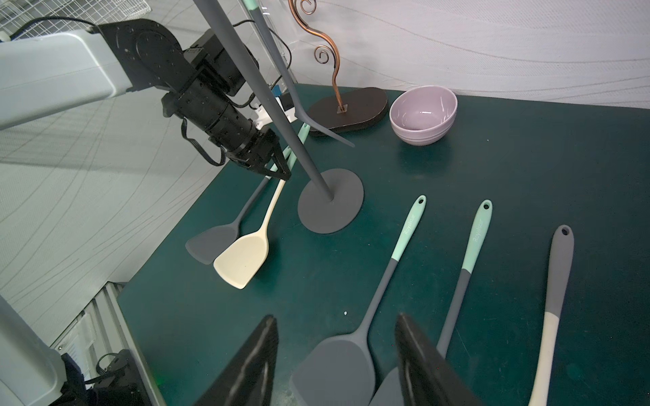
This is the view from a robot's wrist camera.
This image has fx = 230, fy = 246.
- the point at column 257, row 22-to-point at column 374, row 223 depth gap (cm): 15.1
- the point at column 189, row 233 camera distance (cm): 55.4
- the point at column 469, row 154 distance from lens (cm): 41.3
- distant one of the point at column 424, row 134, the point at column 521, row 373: point at column 424, row 134
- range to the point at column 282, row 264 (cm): 42.1
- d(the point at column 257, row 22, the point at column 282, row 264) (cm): 34.1
